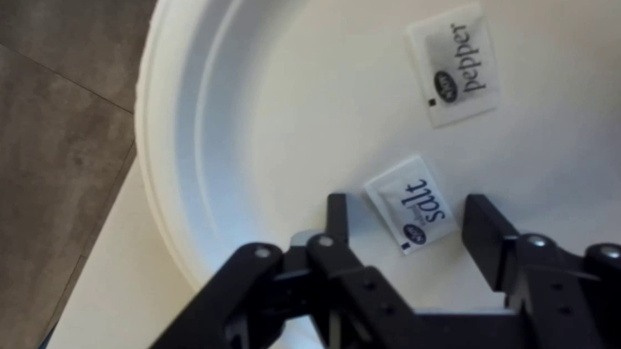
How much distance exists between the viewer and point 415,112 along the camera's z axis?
0.15 meters

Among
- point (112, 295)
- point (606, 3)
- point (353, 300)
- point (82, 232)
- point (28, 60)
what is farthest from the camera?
point (82, 232)

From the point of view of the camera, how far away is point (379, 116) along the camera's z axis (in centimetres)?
14.9

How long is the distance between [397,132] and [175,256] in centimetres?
10.1

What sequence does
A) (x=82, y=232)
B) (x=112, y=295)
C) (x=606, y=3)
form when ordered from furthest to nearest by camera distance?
(x=82, y=232) → (x=112, y=295) → (x=606, y=3)

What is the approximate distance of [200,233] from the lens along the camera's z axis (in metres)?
0.16

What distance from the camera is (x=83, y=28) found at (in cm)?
96.1

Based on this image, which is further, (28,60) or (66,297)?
(66,297)

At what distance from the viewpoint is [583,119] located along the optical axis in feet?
0.49

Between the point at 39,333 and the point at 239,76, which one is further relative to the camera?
the point at 39,333

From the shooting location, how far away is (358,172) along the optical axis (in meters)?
0.16

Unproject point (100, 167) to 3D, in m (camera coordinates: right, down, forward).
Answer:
(-0.539, -0.019, 1.078)

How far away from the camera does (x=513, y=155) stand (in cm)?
15.5

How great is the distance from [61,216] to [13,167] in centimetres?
16.4

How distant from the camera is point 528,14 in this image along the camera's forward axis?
0.450ft

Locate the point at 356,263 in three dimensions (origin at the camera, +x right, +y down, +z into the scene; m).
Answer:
(0.013, 0.024, 0.111)

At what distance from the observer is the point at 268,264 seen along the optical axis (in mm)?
111

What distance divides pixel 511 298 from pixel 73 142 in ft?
3.76

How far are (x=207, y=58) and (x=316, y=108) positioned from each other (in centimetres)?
4.1

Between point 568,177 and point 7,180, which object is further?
point 7,180

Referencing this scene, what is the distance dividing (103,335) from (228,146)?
0.359ft

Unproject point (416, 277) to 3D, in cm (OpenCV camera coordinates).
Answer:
(4.5, 4.4, 17.3)

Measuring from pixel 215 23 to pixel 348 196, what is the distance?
0.258 feet
